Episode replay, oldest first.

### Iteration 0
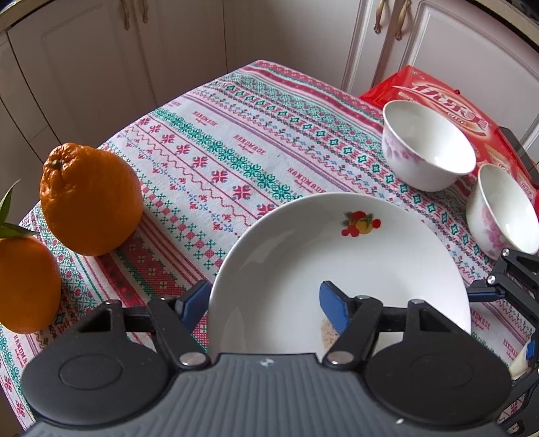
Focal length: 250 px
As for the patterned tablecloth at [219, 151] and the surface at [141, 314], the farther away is the patterned tablecloth at [219, 151].
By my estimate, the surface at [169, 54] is 0.692 meters from the camera.
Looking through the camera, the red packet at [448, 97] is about 0.373 meters away.
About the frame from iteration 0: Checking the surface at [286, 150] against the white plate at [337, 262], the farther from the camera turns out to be the surface at [286, 150].
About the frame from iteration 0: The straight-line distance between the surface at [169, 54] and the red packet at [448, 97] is 0.864 meters.

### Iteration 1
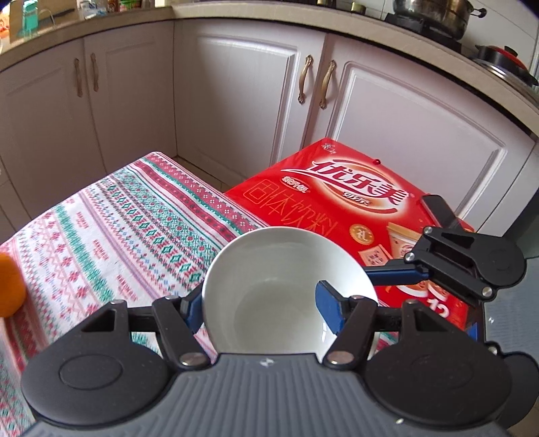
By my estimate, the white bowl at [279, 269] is 0.169 meters from the camera.
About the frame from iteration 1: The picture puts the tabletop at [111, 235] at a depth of 0.279 meters.
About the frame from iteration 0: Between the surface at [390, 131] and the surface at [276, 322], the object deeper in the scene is the surface at [390, 131].
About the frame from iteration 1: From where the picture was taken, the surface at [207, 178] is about 1.071 meters away.
